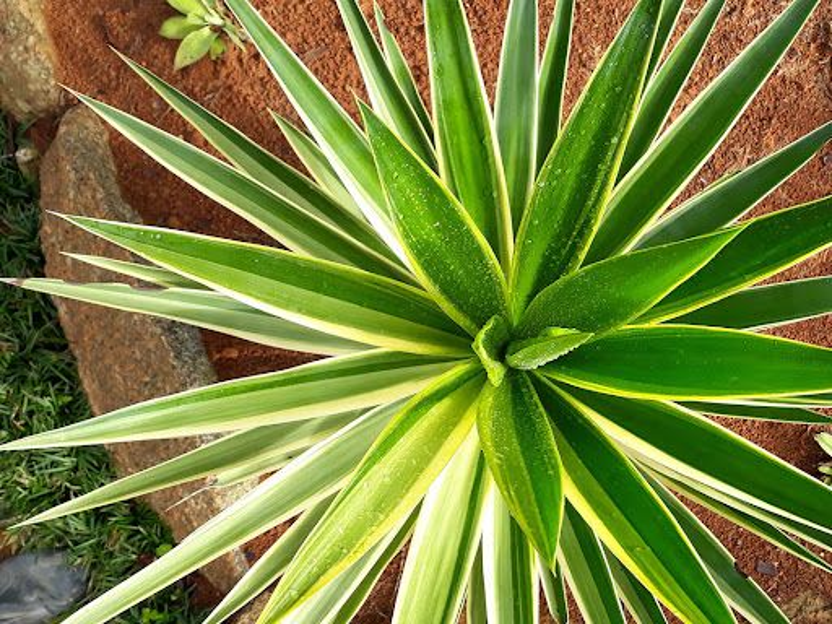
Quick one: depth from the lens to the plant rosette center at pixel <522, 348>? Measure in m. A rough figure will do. about 1.0 m
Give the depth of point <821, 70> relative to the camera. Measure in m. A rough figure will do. about 1.7 m
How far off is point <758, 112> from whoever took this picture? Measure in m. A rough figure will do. about 1.7 m
